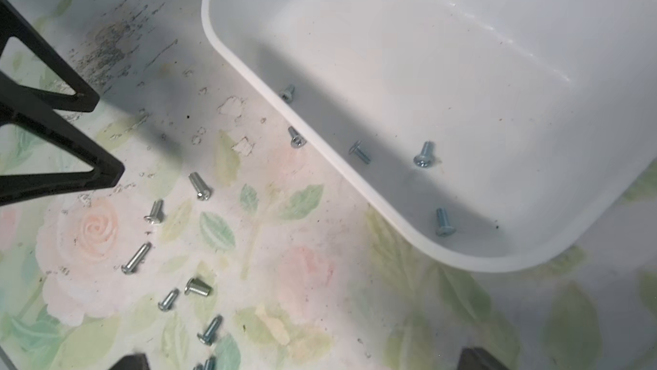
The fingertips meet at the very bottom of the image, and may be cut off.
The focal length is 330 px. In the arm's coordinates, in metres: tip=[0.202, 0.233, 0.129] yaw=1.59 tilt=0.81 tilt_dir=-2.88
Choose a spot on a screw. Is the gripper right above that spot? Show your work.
Screw: pixel (445, 229)
Spot straight below the gripper: (338, 324)
Offset right in the picture ≈ 0.070 m
Offset up in the picture ≈ 0.054 m
Picture right, in the arm's axes = (cos(yaw), sin(yaw)) = (cos(1.59), sin(1.59)) = (-0.019, 1.000)
Picture up, in the arm's axes = (-sin(yaw), cos(yaw)) = (-1.000, -0.019)
Move = offset right · picture right + offset up · picture up = 0.070 · (-0.019, 1.000) + 0.054 · (-1.000, -0.019) = (-0.055, 0.069) m
Target = tip + move = (0.202, 0.233) + (-0.055, 0.069) = (0.147, 0.302) m
Distance to move = √((-0.055)² + 0.069²) = 0.088 m
Lined up (within 0.02 m)? 0.088 ≥ 0.02, so no
